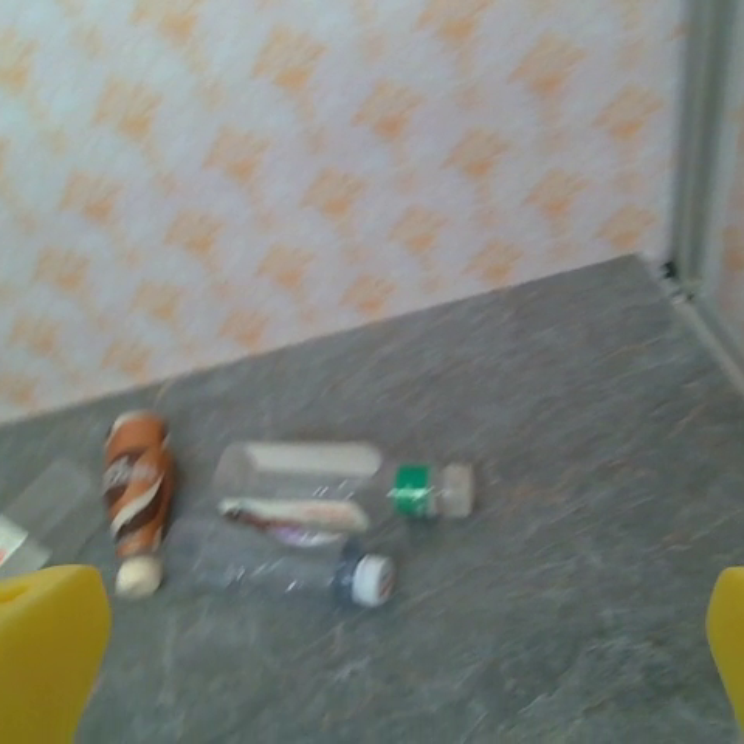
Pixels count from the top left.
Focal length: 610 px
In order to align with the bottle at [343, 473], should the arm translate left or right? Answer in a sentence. To reach the bottle at [343, 473], the hand has to go left.
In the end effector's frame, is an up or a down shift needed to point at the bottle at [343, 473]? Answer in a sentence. In the gripper frame, pointing straight at the bottle at [343, 473] requires the gripper to move down.
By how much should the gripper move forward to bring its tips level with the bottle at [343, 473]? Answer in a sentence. Only counting the approach direction, the bottle at [343, 473] is forward of the fingertip plane by 31.9 centimeters.
